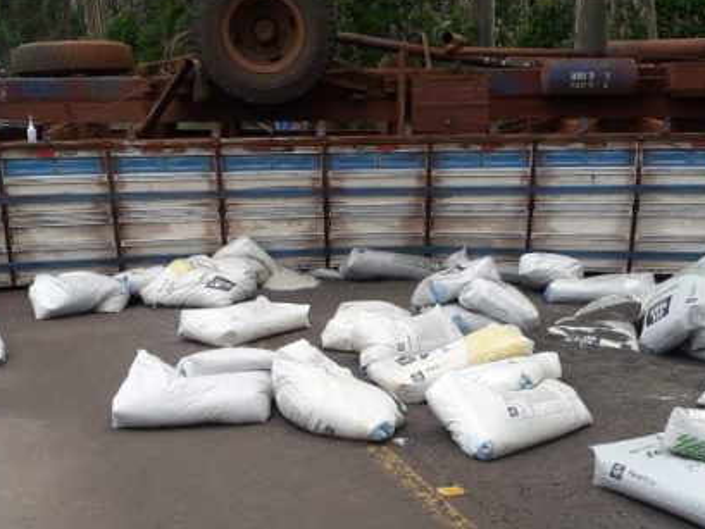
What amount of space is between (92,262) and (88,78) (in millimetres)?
1676

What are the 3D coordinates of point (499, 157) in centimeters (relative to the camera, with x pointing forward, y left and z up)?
(747, -116, 85)

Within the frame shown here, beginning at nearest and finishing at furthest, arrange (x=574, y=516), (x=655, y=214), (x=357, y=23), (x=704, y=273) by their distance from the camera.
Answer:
(x=574, y=516), (x=704, y=273), (x=655, y=214), (x=357, y=23)

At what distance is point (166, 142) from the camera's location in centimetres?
746

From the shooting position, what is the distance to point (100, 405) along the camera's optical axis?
4.91 m

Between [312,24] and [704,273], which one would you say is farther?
[312,24]

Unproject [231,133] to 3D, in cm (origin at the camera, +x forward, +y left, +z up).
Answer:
(836, 106, 115)

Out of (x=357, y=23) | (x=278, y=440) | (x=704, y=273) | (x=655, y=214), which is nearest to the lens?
(x=278, y=440)

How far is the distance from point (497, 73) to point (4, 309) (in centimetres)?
431

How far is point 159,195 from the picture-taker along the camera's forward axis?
7.50 meters

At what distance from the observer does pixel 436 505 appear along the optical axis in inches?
143

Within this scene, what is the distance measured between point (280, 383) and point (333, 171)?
10.6ft

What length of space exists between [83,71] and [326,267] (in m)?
2.81

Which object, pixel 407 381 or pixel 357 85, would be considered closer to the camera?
pixel 407 381

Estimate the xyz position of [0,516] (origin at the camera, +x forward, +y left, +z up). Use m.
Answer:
(3.69, 1.35, -0.97)

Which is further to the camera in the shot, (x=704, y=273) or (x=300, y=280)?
(x=300, y=280)

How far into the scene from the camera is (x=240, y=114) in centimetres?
805

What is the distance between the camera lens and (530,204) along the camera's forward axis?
7516 mm

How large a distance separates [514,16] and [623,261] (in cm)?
1602

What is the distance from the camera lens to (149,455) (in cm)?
424

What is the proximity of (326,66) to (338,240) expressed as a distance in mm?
1392

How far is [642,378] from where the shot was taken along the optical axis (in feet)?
16.9

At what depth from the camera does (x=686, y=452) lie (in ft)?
11.7
